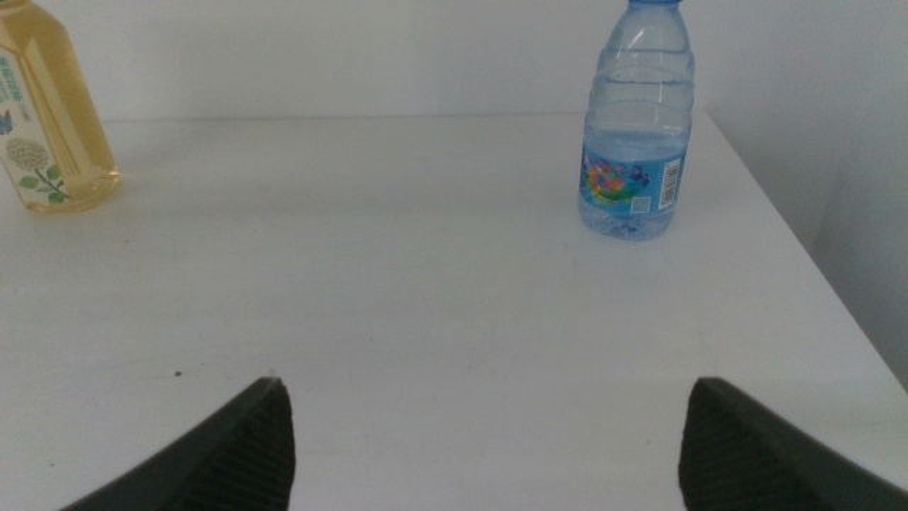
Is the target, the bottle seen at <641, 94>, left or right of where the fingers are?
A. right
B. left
A.
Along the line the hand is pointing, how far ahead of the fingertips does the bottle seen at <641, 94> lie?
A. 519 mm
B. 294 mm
B.
